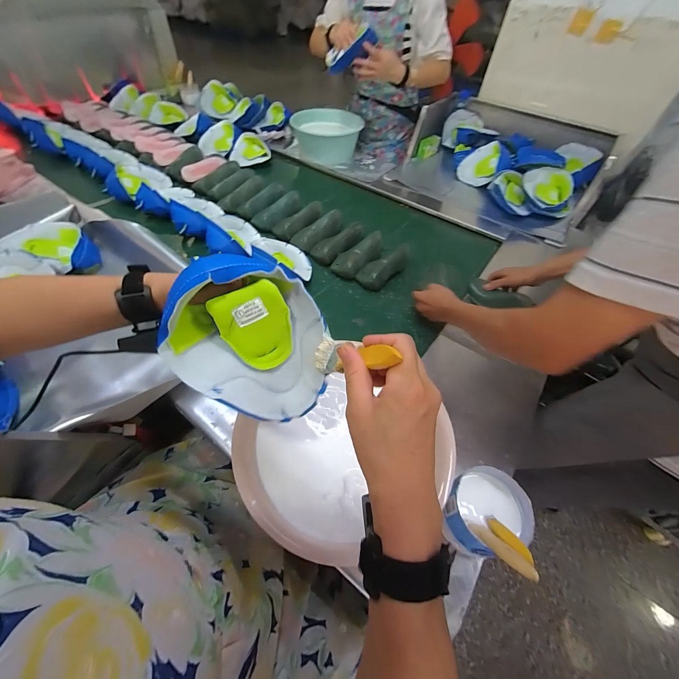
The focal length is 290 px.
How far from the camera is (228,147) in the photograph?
4.348 ft

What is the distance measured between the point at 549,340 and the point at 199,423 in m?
0.560

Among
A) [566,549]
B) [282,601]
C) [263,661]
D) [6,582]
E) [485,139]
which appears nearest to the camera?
[6,582]

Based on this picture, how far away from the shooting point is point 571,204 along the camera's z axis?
105.9 cm

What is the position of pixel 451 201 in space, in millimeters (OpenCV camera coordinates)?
(454, -558, 1179)

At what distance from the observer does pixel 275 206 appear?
3.208 ft

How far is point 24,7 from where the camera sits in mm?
1191

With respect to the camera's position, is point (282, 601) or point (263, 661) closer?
point (263, 661)

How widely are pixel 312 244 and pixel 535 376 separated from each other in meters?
0.691

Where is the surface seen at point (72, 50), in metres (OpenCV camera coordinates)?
(-1.262, -1.367, 1.378)

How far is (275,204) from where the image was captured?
981 mm

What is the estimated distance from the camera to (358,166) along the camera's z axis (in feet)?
4.229

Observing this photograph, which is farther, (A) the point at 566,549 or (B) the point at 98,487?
(A) the point at 566,549

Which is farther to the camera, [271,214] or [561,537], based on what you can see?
[561,537]

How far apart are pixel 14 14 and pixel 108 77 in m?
0.378

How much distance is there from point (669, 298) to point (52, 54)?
91.45 inches

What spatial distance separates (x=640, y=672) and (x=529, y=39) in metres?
2.248

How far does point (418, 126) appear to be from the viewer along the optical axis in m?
1.254

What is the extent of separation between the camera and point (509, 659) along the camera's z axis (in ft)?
2.927

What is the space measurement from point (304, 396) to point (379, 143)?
1464 mm

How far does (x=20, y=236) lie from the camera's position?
713 millimetres

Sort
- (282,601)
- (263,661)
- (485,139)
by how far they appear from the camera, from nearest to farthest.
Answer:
(263,661) < (282,601) < (485,139)

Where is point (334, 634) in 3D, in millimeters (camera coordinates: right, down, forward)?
(-8, 431, 426)
